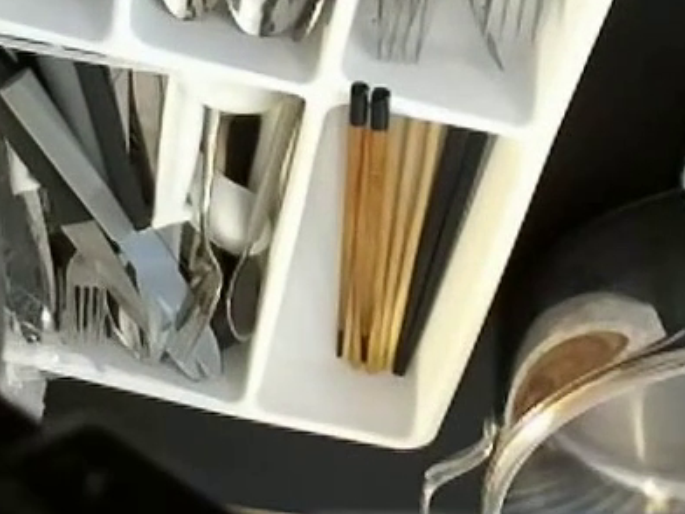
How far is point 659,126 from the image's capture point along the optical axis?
0.610 meters

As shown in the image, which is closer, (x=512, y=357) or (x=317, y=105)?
(x=317, y=105)

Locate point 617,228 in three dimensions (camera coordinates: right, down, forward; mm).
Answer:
(125, -15, 631)

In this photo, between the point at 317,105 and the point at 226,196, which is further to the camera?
the point at 226,196

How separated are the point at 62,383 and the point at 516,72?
0.357 meters

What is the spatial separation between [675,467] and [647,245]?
0.338 ft

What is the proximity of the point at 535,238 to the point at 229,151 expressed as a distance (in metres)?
0.158

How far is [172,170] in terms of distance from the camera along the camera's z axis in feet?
2.043

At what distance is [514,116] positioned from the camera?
562mm

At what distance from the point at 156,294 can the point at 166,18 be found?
0.543ft

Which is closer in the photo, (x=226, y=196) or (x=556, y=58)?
(x=556, y=58)

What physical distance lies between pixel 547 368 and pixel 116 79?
0.247m

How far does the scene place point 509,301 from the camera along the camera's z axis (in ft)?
2.290

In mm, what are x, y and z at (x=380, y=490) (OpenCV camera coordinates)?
(20, 142, 825)

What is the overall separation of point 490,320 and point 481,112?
0.181 m

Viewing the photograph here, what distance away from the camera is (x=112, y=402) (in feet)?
2.590

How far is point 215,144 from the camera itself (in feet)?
2.015

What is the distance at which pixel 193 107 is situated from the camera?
59.0cm

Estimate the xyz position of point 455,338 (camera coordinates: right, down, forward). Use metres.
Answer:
(0.051, 0.038, 0.636)

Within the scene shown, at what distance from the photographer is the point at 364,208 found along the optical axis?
0.622 metres

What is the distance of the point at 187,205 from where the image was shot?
636 mm
